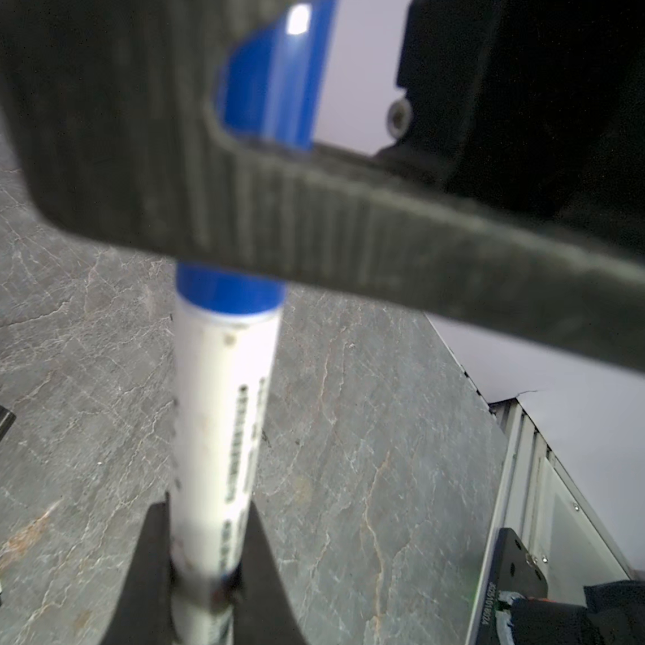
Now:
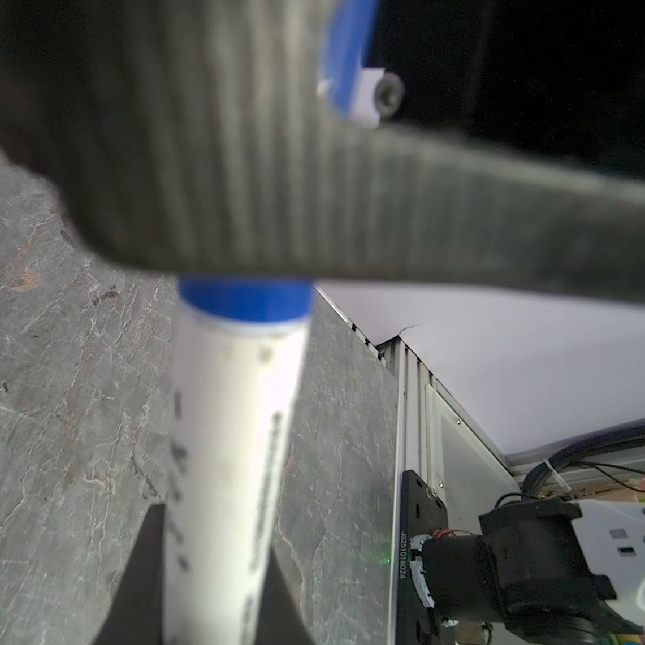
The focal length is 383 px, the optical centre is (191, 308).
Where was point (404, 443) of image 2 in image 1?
[506, 502]
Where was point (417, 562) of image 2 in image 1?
[505, 613]
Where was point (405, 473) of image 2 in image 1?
[503, 530]
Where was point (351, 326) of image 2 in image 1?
[463, 371]
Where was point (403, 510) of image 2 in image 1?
[496, 563]
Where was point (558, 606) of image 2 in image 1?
out of view
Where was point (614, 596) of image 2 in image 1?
out of view
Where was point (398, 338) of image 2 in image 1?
[515, 400]
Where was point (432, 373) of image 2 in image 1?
[551, 449]
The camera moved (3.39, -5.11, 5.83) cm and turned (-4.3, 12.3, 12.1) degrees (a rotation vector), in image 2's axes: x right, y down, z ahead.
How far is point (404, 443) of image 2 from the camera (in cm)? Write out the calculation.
In image 1: (506, 502)
Lens distortion: small, but non-square pixels can throw off triangulation
Depth ≈ 47.2 cm
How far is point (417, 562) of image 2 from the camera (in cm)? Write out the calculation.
In image 1: (505, 613)
Lens distortion: small, but non-square pixels can throw off triangulation
Depth ≈ 35.6 cm
